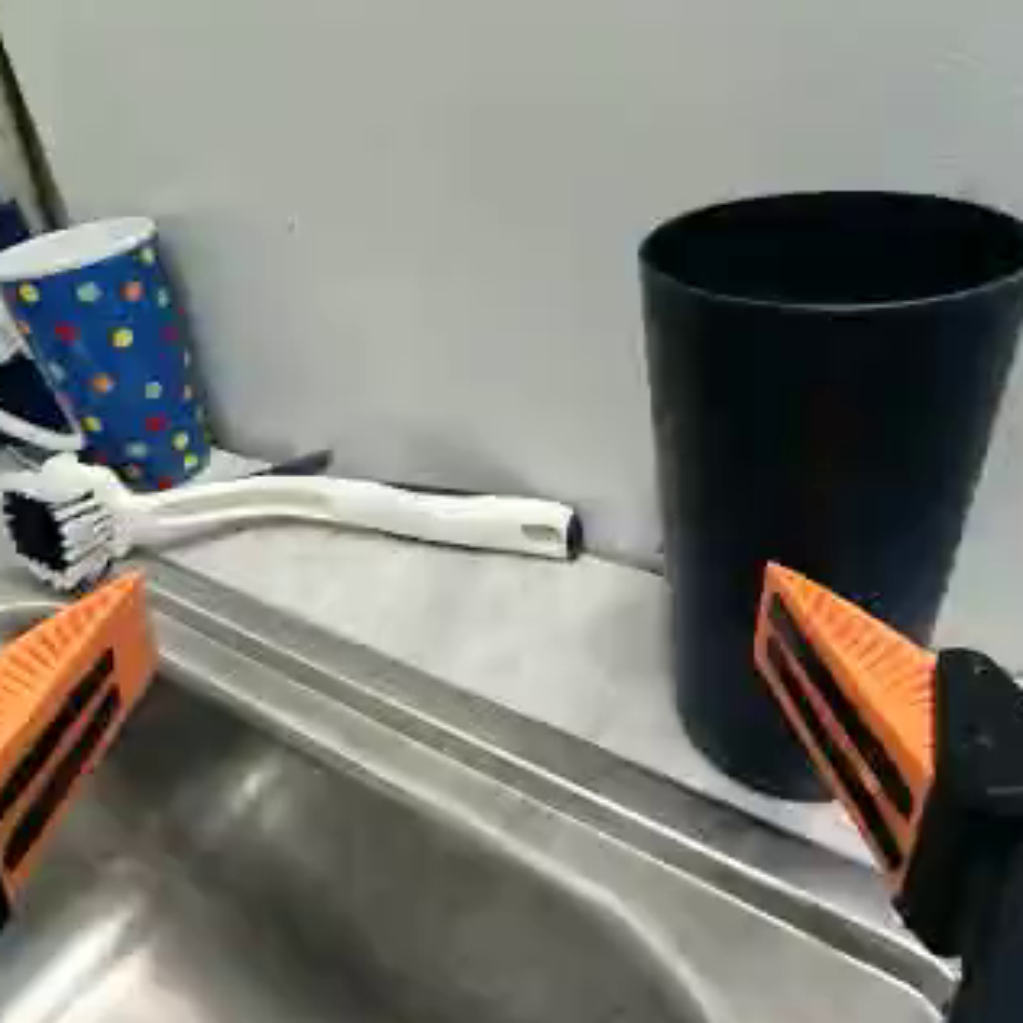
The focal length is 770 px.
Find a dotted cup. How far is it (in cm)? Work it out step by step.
Location: (101, 354)
Opposite edges: (47, 383), (189, 330)
Apparent span = sqrt((189 - 47)^2 + (383 - 330)^2) = 152 px
Physical span: about 7.7 cm
Depth = focal length * physical span / apparent span = 770 * 7.7 / 152 = 39.0 cm
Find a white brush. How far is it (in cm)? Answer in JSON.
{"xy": [357, 513], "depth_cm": 38.0}
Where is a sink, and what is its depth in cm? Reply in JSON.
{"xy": [325, 972], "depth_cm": 36.7}
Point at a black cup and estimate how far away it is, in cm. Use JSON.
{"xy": [823, 422], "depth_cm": 16.7}
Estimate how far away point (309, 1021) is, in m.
0.368
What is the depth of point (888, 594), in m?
0.193
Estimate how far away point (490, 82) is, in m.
0.278
